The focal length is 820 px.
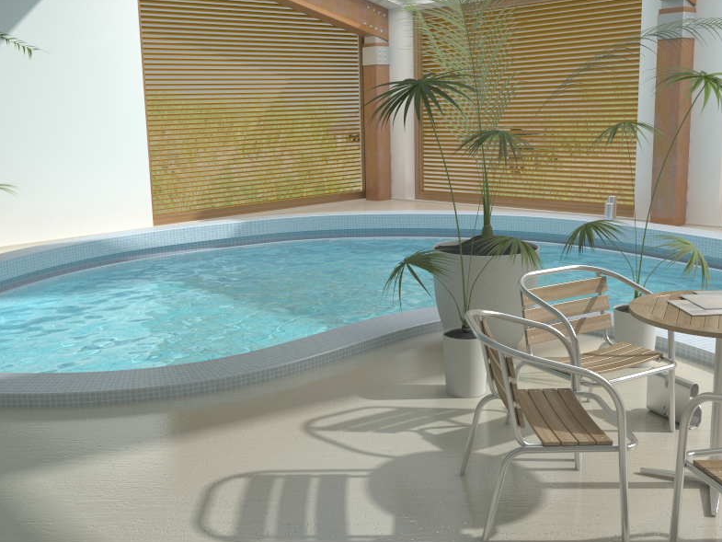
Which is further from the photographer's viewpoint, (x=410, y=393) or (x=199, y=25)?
(x=199, y=25)

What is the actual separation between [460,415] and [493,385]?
0.80 m

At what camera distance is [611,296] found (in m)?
7.63

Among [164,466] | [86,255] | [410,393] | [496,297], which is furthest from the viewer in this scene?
[86,255]

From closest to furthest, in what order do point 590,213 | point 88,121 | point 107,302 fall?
1. point 107,302
2. point 88,121
3. point 590,213

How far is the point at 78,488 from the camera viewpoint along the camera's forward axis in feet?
11.1

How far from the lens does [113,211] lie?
34.7ft

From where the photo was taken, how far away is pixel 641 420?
158 inches

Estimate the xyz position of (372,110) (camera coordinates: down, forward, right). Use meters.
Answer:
(-2.60, 13.25, 0.19)

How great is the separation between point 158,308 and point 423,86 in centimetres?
445

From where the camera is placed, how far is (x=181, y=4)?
37.4ft

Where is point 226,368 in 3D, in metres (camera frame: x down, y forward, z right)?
(0.56, 4.67, -0.77)

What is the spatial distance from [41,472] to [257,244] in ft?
24.9

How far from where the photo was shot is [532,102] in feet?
39.2

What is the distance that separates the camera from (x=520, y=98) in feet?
39.6

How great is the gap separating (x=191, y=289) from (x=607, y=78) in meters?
6.35

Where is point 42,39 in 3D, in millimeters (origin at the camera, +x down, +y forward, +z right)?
(-2798, 9642, -3841)

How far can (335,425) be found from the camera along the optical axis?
13.2 ft

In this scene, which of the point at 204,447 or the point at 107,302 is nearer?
the point at 204,447

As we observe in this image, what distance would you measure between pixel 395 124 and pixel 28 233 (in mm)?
6136

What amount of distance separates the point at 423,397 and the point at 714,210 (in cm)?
680

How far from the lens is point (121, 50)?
10.4m
